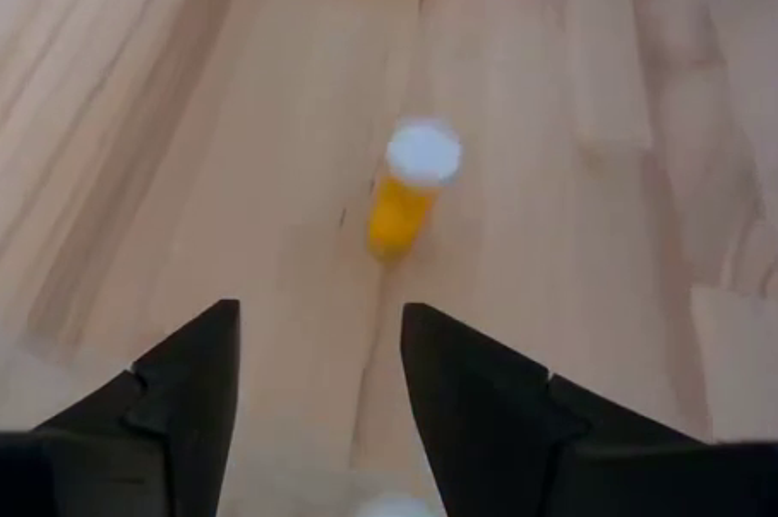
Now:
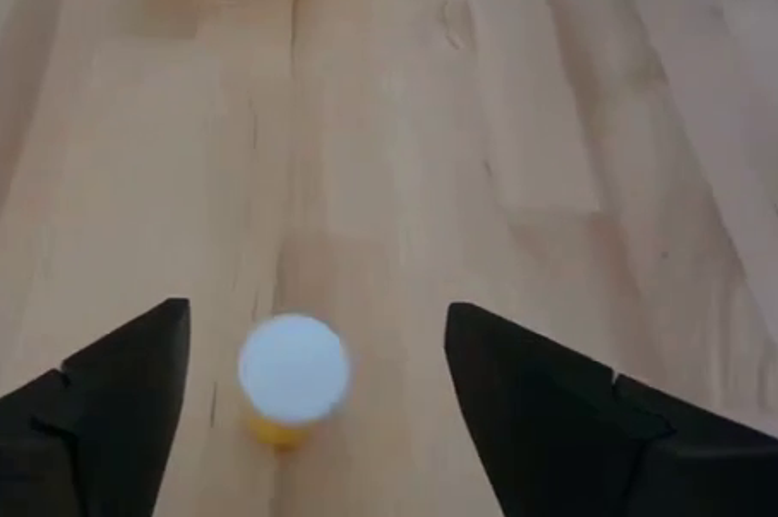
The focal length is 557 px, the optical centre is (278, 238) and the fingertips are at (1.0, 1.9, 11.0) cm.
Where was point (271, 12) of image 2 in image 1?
out of view
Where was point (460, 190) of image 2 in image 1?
[541, 121]
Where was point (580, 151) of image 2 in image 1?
[642, 108]
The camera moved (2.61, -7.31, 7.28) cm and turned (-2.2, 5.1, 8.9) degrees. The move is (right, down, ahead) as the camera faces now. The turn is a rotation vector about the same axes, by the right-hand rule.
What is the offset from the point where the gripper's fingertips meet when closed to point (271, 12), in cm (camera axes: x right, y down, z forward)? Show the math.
In image 1: out of view, so can't triangulate
Depth ≈ 27.3 cm
Right of the camera = (x - centre x) × depth / focal length = (271 - 278) × 27.3 / 557 = -0.3 cm
Down from the camera = (y - centre y) × depth / focal length = (12 - 238) × 27.3 / 557 = -11.1 cm
Offset = (right, down, depth) - fingertips = (-0.3, -11.1, 27.3) - (1.0, 1.9, 11.0) = (-1.3, -13.0, 16.3) cm
Would closing now pinch that exact spot? no
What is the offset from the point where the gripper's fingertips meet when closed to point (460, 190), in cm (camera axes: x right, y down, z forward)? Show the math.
In image 1: (541, 121)
Lens distortion: small
With the camera's turn undone = (541, 121) rotated by (2.2, -5.1, -8.9) degrees = (463, 68)
Parallax in y = 68 - 190 = -122 px
Pixels from centre = 68 - 238 = -170 px
Depth = (focal length × move down - pixels from centre × move ahead) / parallax = (557 × (-7.31) - (-170) × 7.28) / (-122) = (-4071.67 - (-1237.6)) / (-122) = -2834.07 / (-122) = 23.2 cm
Right of the camera = (x - centre x) × depth / focal length = (460 - 278) × 23.2 / 557 = 7.6 cm
Down from the camera = (y - centre y) × depth / focal length = (190 - 238) × 23.2 / 557 = -2.0 cm
Offset = (right, down, depth) - fingertips = (7.6, -2.0, 23.2) - (1.0, 1.9, 11.0) = (6.6, -3.9, 12.2) cm
Would closing now pinch that exact spot? no
